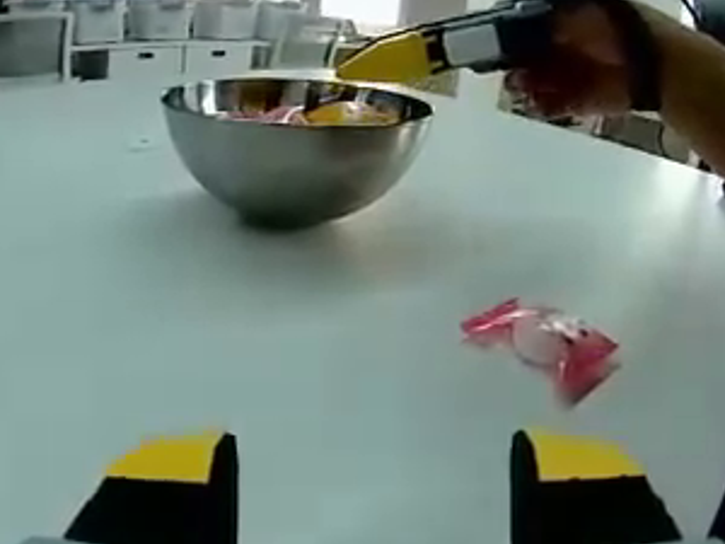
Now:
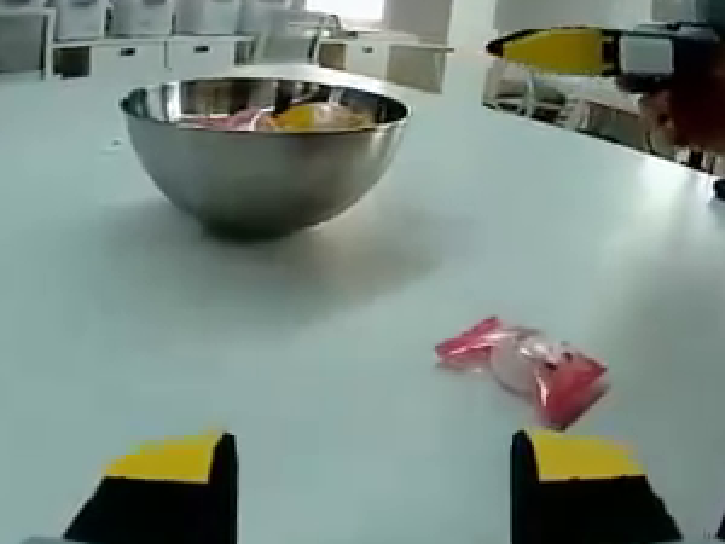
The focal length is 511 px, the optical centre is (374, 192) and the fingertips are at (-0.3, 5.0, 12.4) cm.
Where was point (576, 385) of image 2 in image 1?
[591, 358]
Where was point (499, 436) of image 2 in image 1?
[505, 427]
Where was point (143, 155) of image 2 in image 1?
[181, 148]
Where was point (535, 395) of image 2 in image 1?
[553, 367]
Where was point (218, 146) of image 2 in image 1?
[256, 138]
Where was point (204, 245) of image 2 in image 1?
[236, 235]
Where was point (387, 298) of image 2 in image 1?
[412, 284]
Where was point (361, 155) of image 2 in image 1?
[388, 150]
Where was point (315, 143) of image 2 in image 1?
[346, 138]
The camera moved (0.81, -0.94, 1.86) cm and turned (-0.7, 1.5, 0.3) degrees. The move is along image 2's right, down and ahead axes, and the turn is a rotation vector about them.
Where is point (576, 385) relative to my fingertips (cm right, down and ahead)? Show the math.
Match in image 1: (591, 358)
Lens distortion: large, but it mostly cancels out here
Corrected for the turn = (591, 358) rotated by (0.7, -1.5, -0.3) degrees = (575, 348)
Parallax in y = 348 − 385 = -37 px
Pixels from centre = 348 − 192 = 156 px
Depth = (focal length × move down − pixels from centre × move ahead) ÷ parallax = (511 × (-0.94) − 156 × 1.86) ÷ (-37) = (-480.34 − 290.16) ÷ (-37) = -770.5 ÷ (-37) = 20.8 cm
Right of the camera ≈ 9.2 cm
Down from the camera ≈ 8.7 cm
From the fingertips = (right, down, depth) − fingertips = (9.2, 8.7, 20.8) − (-0.3, 5.0, 12.4) = (9.5, 3.7, 8.4) cm
If I closed now, would that point be between the fingertips? no
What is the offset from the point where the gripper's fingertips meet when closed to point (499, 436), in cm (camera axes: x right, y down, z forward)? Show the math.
Match in image 1: (505, 427)
Lens distortion: too large to triangulate
Depth by eye ≈ 19.1 cm
Right of the camera ≈ 5.2 cm
Down from the camera ≈ 10.1 cm
From the fingertips = (right, down, depth) − fingertips = (5.2, 10.1, 19.1) − (-0.3, 5.0, 12.4) = (5.5, 5.1, 6.7) cm
If I closed now, would that point be between the fingertips? no
